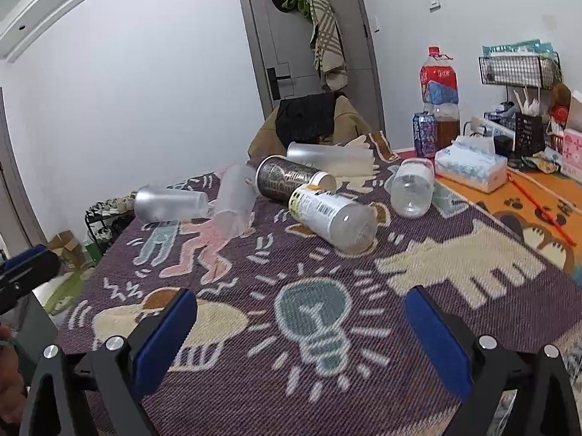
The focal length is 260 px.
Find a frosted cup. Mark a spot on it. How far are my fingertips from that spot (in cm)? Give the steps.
Where the fingertips would meet: pixel (302, 285), depth ≈ 12.9 cm
Frosted cup: pixel (236, 196), depth ≈ 43.7 cm
Forward = object depth - fingertip depth = 43.7 - 12.9 = 30.8 cm
Right of the fingertips ≈ -10.8 cm
Down from the fingertips ≈ -6.4 cm
Distance = sqrt(forward^2 + right^2 + down^2) = sqrt(30.8^2 + (-10.8)^2 + (-6.4)^2) = 33.3 cm
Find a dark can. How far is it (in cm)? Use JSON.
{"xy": [279, 177], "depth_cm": 46.7}
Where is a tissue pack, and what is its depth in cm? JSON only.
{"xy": [460, 163], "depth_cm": 43.7}
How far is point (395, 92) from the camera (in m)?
1.612
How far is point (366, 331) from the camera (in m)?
0.222
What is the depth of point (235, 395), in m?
0.180
